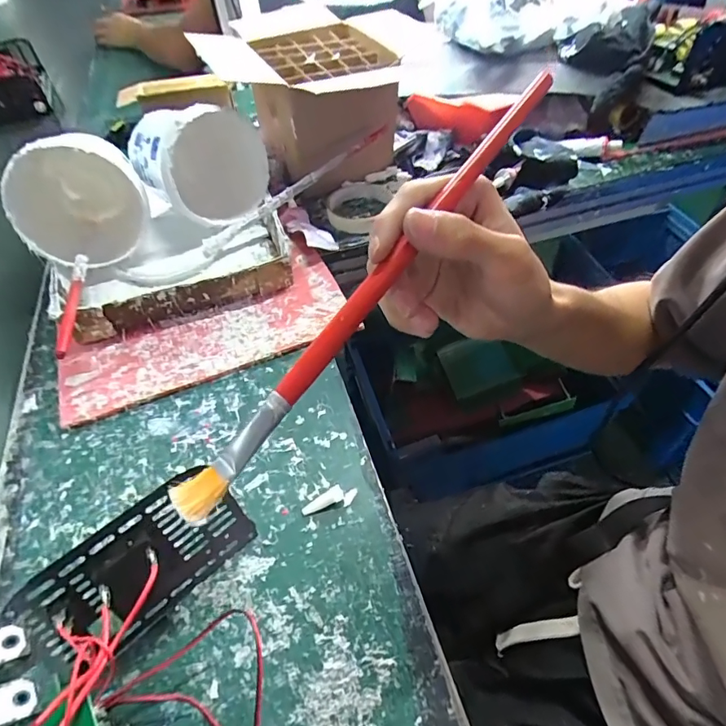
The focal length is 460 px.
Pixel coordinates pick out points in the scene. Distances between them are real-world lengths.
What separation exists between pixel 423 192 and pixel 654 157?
0.58 m

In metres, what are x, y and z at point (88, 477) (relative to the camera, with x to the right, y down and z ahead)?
(-0.216, 0.090, 0.361)

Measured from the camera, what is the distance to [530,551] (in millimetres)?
467

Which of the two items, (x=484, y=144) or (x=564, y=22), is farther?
(x=564, y=22)

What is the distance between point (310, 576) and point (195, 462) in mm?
133

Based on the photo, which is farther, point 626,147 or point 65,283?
point 626,147

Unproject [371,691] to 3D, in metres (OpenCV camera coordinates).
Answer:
(0.005, 0.190, 0.267)

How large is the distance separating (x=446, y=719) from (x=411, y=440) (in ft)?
2.52

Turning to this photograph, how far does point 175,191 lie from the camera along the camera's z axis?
0.47 metres

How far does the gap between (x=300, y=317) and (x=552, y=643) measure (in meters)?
0.39

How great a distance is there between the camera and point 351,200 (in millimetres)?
595

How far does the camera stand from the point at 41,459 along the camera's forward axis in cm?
37.3

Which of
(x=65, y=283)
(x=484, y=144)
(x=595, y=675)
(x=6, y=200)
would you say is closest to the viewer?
(x=484, y=144)

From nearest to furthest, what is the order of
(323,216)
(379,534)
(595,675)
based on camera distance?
(379,534), (595,675), (323,216)

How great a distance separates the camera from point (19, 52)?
95.5cm

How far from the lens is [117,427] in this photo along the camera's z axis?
1.283 feet

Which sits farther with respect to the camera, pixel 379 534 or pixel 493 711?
pixel 493 711

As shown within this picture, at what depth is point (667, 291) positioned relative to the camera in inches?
13.18

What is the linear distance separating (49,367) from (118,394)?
3.70 inches

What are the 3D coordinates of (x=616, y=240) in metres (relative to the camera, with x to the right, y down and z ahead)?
(0.700, -0.338, 1.262)

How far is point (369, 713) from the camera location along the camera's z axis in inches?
10.27

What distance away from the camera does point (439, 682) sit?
0.27 metres

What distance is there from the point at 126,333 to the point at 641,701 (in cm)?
54.6
